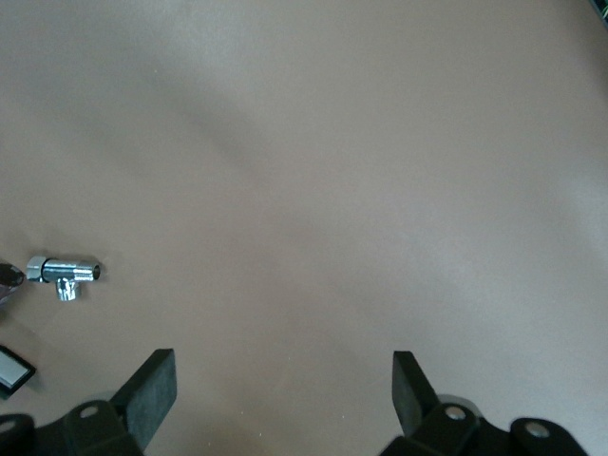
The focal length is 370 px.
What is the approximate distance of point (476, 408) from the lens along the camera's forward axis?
41.3 cm

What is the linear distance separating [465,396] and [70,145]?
0.48m

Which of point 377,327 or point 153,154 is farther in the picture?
point 377,327

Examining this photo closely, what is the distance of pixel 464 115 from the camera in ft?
1.09

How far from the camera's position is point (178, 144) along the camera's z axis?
13.03 inches

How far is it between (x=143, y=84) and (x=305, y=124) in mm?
144

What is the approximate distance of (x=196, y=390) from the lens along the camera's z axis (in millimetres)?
398

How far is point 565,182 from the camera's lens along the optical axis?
0.35 meters

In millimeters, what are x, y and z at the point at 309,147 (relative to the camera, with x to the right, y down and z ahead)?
(2, -77, 335)

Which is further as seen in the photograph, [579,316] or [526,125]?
[579,316]

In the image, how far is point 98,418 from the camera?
10.1 cm

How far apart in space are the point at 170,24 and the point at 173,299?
251 mm

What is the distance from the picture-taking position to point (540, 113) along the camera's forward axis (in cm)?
33.2

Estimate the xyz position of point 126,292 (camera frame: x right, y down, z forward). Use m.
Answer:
(-0.180, 0.060, 0.366)

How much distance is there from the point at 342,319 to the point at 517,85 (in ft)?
0.90

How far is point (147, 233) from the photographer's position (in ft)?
1.15

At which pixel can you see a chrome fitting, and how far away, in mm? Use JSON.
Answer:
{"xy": [64, 274], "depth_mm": 339}

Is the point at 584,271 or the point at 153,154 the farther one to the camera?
the point at 584,271
